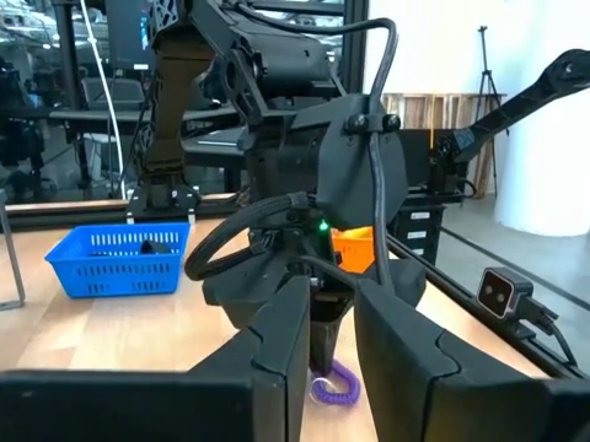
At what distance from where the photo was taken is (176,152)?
64.8 cm

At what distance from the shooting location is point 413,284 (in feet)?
0.927

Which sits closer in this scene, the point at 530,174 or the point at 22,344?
the point at 22,344

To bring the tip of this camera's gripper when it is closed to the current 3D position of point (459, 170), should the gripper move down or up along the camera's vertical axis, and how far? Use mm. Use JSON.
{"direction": "up", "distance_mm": 127}

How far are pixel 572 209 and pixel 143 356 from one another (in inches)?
110.43

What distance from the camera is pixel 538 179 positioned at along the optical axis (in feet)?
8.068

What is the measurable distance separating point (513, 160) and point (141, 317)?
2711 mm

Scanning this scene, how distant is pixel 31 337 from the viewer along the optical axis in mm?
387

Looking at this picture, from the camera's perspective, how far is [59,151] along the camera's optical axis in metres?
2.630

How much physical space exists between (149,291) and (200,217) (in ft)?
0.914

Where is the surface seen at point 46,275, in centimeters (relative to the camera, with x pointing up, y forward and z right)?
(-7.1, 50.7, -32.2)

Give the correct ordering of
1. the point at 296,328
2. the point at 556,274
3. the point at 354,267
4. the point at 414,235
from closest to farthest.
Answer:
the point at 296,328
the point at 354,267
the point at 414,235
the point at 556,274

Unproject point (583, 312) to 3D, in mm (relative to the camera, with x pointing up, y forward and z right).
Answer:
(-378, 1633, 1189)

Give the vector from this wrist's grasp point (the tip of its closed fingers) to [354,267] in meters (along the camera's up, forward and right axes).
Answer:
(-0.040, 0.414, 0.069)

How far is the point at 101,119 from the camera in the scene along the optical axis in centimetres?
113.6

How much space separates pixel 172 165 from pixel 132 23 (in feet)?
1.825

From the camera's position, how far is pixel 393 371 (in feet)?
0.243

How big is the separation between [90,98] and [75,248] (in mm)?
944

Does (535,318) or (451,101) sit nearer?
(535,318)

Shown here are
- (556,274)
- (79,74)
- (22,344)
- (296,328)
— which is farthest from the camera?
(556,274)

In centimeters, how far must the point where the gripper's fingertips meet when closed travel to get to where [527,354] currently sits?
35.7

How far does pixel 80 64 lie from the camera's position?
3.981ft

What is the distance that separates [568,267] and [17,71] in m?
3.416

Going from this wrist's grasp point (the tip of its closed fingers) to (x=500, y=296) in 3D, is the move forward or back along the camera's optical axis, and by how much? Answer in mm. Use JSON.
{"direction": "forward", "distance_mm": 310}

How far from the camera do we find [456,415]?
0.171 feet

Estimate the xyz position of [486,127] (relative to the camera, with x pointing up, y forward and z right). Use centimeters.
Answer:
(18.1, 76.7, 36.8)

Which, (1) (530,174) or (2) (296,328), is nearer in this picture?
(2) (296,328)
